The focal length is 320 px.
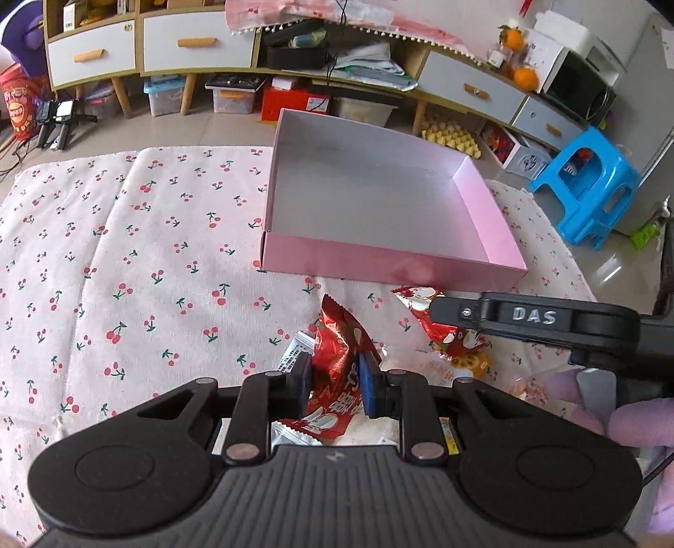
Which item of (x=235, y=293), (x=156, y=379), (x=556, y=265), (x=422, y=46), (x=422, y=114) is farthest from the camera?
(x=422, y=114)

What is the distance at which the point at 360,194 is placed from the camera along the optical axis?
32.6 cm

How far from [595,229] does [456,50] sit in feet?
3.028

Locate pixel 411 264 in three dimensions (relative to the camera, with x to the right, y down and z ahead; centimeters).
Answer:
(6.0, -1.7, 24.1)

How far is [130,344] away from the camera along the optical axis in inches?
7.24

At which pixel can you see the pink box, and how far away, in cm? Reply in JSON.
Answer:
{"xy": [379, 261], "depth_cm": 23.5}

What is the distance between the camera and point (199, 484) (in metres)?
0.046

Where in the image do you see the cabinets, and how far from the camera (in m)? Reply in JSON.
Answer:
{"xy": [169, 47], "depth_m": 0.639}

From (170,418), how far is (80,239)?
24.5 cm

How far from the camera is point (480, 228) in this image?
1.119ft

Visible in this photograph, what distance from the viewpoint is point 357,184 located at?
333 mm

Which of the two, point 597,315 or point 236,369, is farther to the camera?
point 236,369

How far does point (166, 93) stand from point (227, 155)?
33.37 inches

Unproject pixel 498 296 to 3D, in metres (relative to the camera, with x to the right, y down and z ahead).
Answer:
(0.081, 0.005, 0.141)

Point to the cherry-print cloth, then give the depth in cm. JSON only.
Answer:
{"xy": [127, 274], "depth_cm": 21.0}

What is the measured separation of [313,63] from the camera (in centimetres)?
79.1

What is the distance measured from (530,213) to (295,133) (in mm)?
360

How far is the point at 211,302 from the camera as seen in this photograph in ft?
0.710

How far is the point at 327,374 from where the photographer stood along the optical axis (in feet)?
0.450

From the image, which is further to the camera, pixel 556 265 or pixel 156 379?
pixel 556 265
